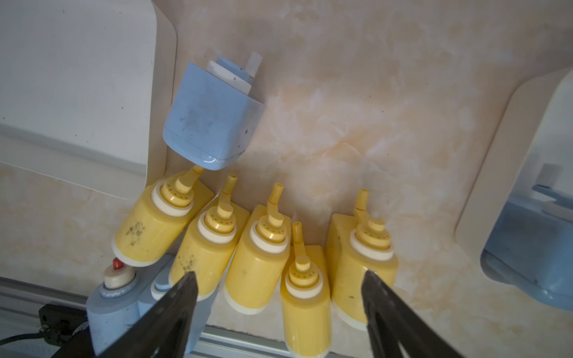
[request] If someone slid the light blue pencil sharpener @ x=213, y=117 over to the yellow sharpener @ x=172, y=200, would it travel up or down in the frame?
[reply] down
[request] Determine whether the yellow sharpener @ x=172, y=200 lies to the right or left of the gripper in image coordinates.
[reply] left
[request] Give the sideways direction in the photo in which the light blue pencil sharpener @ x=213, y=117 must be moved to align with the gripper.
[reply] right
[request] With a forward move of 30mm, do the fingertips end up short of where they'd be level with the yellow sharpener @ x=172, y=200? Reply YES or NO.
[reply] YES
